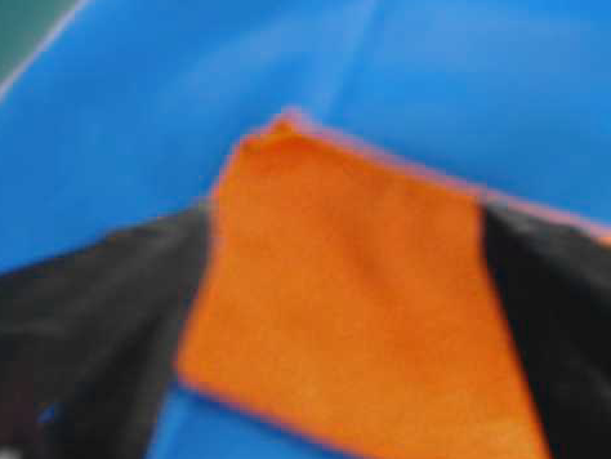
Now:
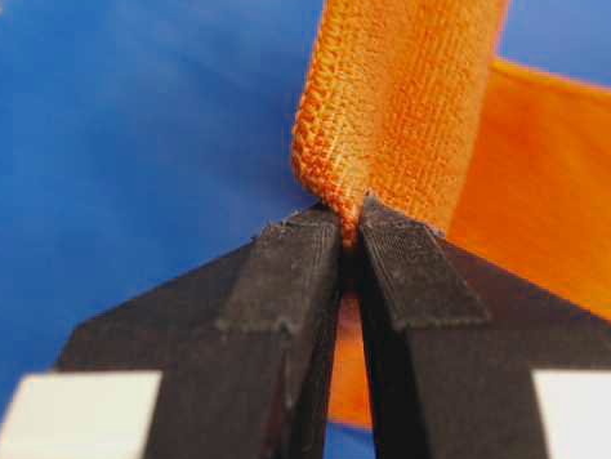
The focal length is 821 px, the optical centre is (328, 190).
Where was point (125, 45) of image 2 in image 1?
[99, 156]
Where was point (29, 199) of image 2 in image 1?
[13, 268]
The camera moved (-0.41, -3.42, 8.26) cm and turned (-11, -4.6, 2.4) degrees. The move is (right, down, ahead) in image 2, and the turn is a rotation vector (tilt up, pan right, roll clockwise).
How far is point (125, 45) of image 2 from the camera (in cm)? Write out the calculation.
In image 1: (99, 156)
Lens distortion: small
With the camera's turn undone = (99, 156) rotated by (11, 4.6, -2.4) degrees = (159, 5)
Shift in y = 5 - 45 = -40 px
Pixels from centre = 5 - 190 = -185 px
Depth = (focal length × move down - pixels from centre × move ahead) / shift = (821 × (-3.42) - (-185) × 8.26) / (-40) = (-2807.82 - (-1528.1)) / (-40) = -1279.72 / (-40) = 32.0 cm
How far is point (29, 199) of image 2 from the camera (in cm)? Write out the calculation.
In image 1: (13, 268)
Lens distortion: small
With the camera's turn undone = (13, 268) rotated by (11, 4.6, -2.4) degrees = (87, 121)
Shift in y = 121 - 199 = -78 px
Pixels from centre = 121 - 190 = -69 px
Depth = (focal length × move down - pixels from centre × move ahead) / shift = (821 × (-3.42) - (-69) × 8.26) / (-78) = (-2807.82 - (-569.94)) / (-78) = -2237.88 / (-78) = 28.7 cm
